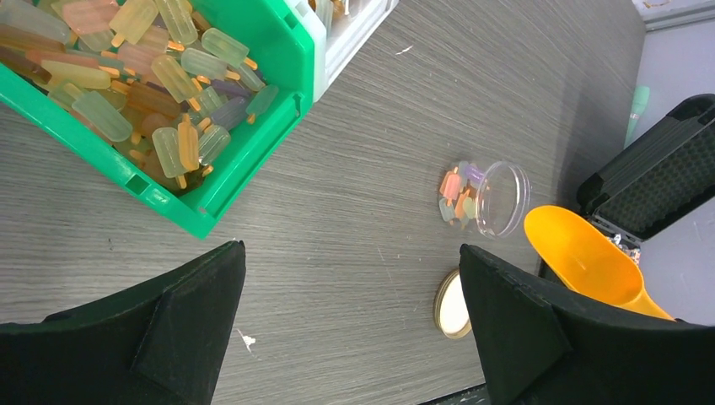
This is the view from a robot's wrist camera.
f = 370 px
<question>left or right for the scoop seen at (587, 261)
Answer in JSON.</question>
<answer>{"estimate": "right"}</answer>
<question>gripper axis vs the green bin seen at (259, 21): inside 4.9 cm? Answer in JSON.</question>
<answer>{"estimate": false}</answer>
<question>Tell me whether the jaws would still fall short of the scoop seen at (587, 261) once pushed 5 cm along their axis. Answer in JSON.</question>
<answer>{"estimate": true}</answer>
